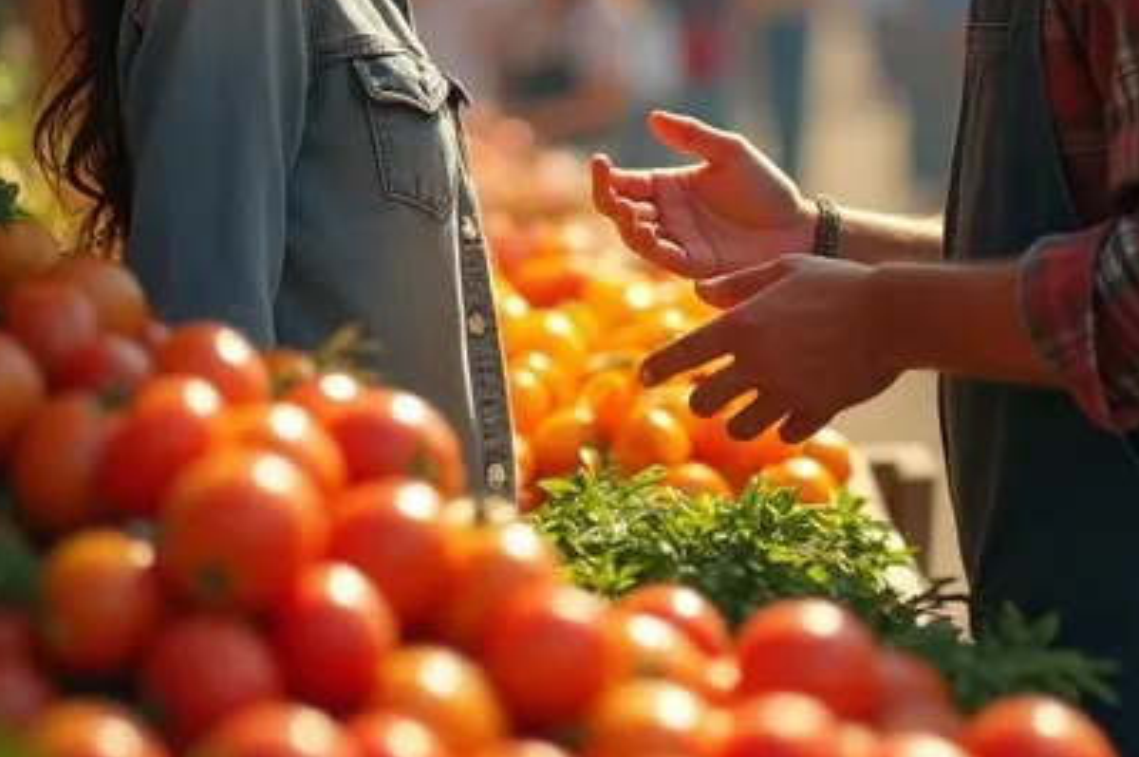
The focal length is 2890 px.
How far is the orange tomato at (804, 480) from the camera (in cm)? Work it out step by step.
Opposite edges: (766, 467), (834, 499)
Real size ≈ 10.0 cm
Apparent size = √((834 − 766)² + (499 − 467)²) = 75 px
Distance = focal length × real size ÷ apparent size = 2890 × 10.0 ÷ 75 = 385.3 cm
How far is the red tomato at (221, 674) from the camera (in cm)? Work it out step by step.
Opposite edges: (149, 704), (266, 640)
Real size ≈ 9.2 cm
Apparent size = √((266 − 149)² + (704 − 640)²) = 133 px
Distance = focal length × real size ÷ apparent size = 2890 × 9.2 ÷ 133 = 199.9 cm
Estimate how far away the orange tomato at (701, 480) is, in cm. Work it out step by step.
Opposite edges: (669, 468), (730, 495)
Real size ≈ 8.6 cm
Apparent size = √((730 − 669)² + (495 − 468)²) = 67 px
Distance = focal length × real size ÷ apparent size = 2890 × 8.6 ÷ 67 = 371.0 cm
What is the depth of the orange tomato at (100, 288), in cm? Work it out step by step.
Opposite edges: (74, 254), (140, 337)
Real size ≈ 9.4 cm
Apparent size = √((140 − 74)² + (337 − 254)²) = 106 px
Distance = focal length × real size ÷ apparent size = 2890 × 9.4 ÷ 106 = 256.3 cm
